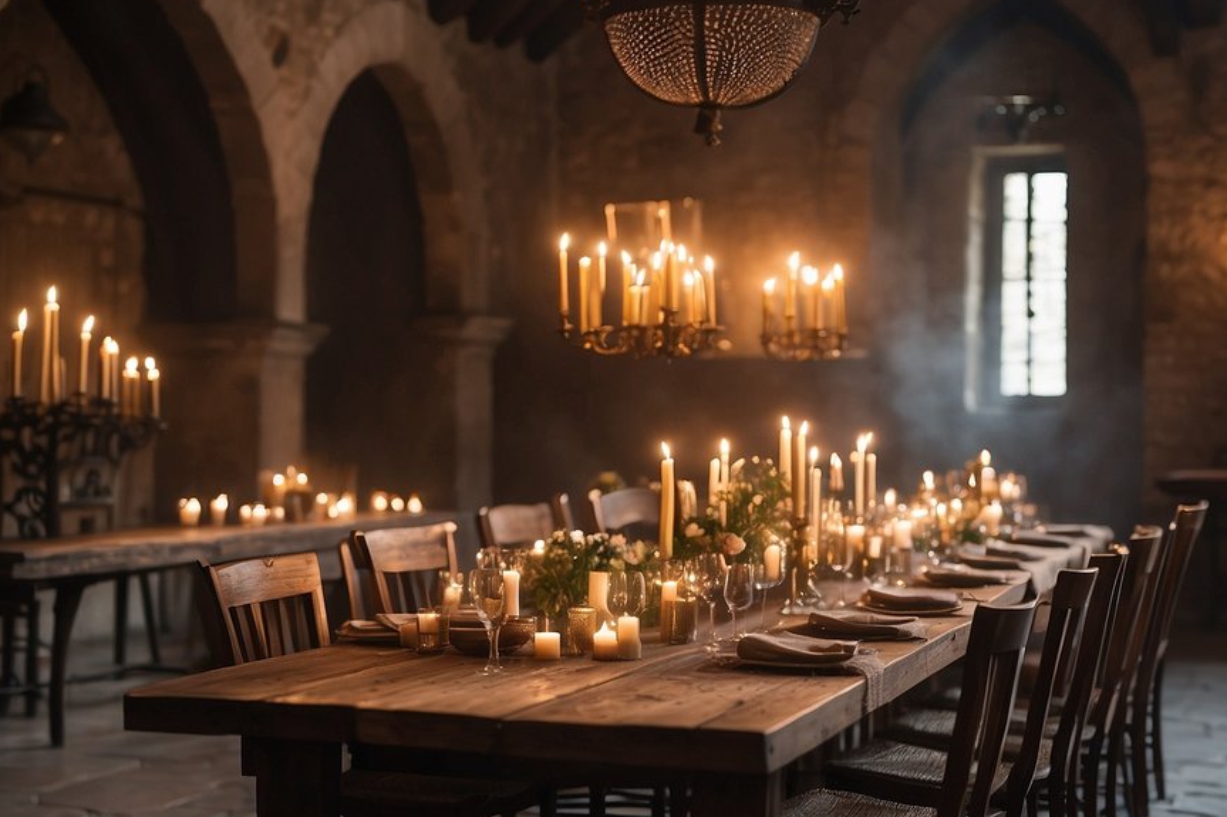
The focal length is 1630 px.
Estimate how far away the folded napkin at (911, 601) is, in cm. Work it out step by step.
Endpoints: (861, 600), (961, 603)
Real size: about 25.6 cm
Size in the image = sqrt((961 - 861)^2 + (603 - 600)^2) = 100 px
Depth = focal length * real size / size in the image = 1630 * 25.6 / 100 = 417.3 cm
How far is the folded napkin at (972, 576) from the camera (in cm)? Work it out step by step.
Endpoints: (920, 574), (1013, 579)
Real size: about 27.1 cm
Size in the image = sqrt((1013 - 920)^2 + (579 - 574)^2) = 93 px
Depth = focal length * real size / size in the image = 1630 * 27.1 / 93 = 475.0 cm
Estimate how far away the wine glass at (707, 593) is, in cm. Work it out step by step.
Endpoints: (708, 552), (709, 645)
Real size: about 19.9 cm
Size in the image = sqrt((709 - 708)^2 + (645 - 552)^2) = 93 px
Depth = focal length * real size / size in the image = 1630 * 19.9 / 93 = 348.8 cm
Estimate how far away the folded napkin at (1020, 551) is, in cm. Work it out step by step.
Endpoints: (985, 547), (1048, 556)
Real size: about 22.5 cm
Size in the image = sqrt((1048 - 985)^2 + (556 - 547)^2) = 64 px
Depth = focal length * real size / size in the image = 1630 * 22.5 / 64 = 573.0 cm
